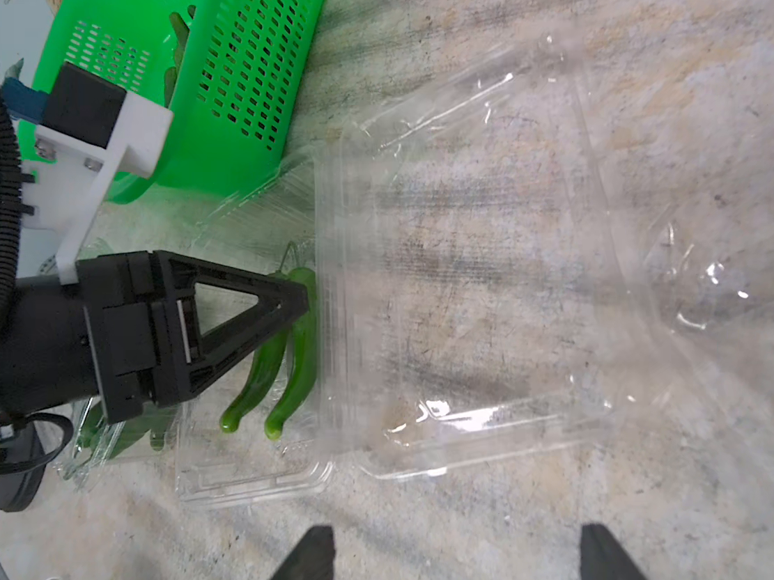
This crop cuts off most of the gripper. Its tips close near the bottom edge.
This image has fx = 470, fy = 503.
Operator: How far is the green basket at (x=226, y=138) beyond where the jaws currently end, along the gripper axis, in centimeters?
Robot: 26.8 cm.
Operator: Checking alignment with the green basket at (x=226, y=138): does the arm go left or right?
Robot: Left.
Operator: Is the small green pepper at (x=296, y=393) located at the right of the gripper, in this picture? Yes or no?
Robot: No.
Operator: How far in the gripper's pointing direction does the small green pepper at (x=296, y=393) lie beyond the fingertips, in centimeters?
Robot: 17.1 cm.
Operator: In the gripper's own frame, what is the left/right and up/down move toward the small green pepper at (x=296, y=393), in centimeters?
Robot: 10.0 cm to the left, then 9.4 cm down.
